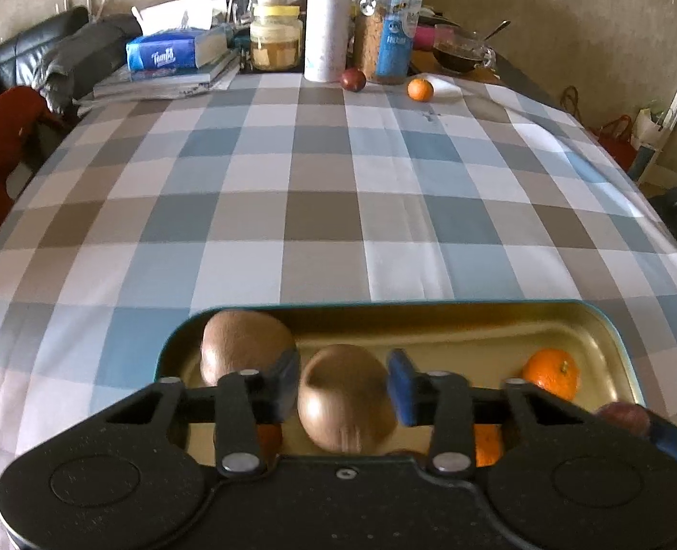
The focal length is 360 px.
Q: Which has the larger distance to the camera, the point at [550, 60] or the point at [116, 413]?
A: The point at [550, 60]
Q: Which one is less deep in the scene, the point at [417, 310] or the point at [382, 245]?
A: The point at [417, 310]
Q: Is it the point at [115, 379] or the point at [145, 270] that's farther from the camera?
A: The point at [145, 270]
Q: What is the distance between the camera and the point at [216, 293]?
A: ~9.7 inches
